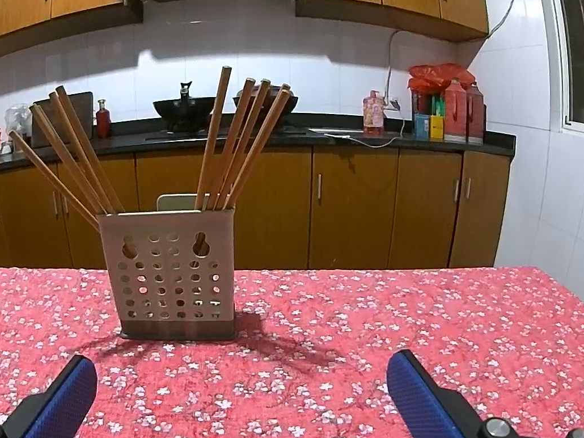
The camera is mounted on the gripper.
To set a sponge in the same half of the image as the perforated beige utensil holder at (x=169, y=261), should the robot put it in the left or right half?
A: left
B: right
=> A
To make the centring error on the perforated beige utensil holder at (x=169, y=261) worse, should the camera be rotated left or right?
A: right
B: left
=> A
